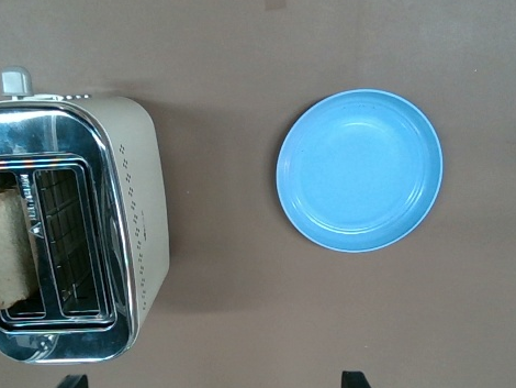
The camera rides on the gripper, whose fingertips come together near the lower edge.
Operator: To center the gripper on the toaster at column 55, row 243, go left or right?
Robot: Left.
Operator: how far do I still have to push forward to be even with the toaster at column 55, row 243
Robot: 226 millimeters.
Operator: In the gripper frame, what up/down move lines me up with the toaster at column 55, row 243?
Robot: Up 21 millimeters.
